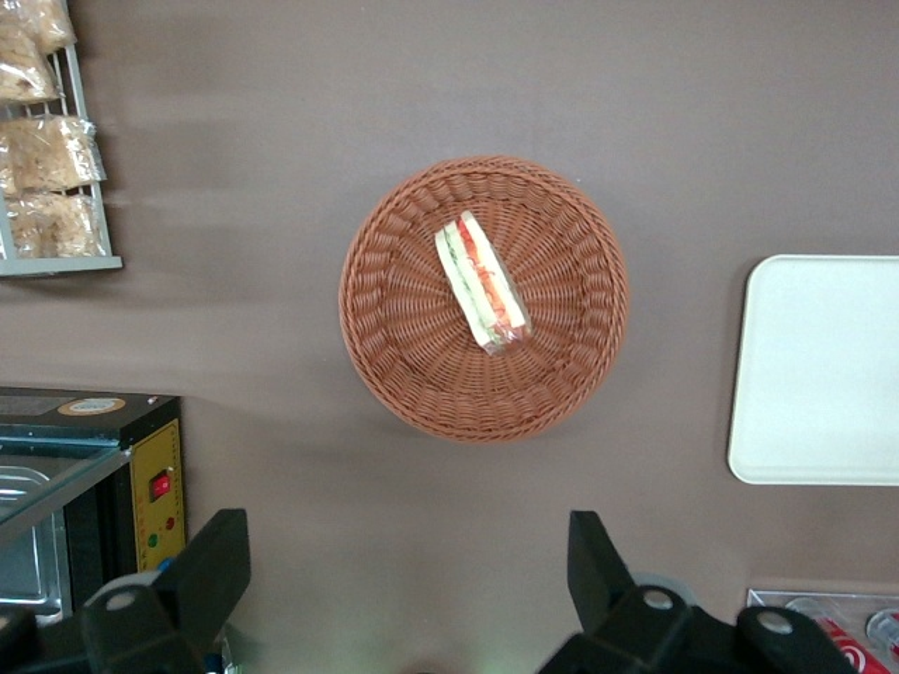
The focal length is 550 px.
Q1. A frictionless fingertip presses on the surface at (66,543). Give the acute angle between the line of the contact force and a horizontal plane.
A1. 70°

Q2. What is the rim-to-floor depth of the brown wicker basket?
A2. 4.6 cm

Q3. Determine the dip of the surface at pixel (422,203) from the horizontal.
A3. 58°

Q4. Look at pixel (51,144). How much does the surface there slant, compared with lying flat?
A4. 2°

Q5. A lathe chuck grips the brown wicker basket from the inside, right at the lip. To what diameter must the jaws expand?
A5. 27.4 cm

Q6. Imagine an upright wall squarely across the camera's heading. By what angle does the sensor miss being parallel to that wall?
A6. 80°

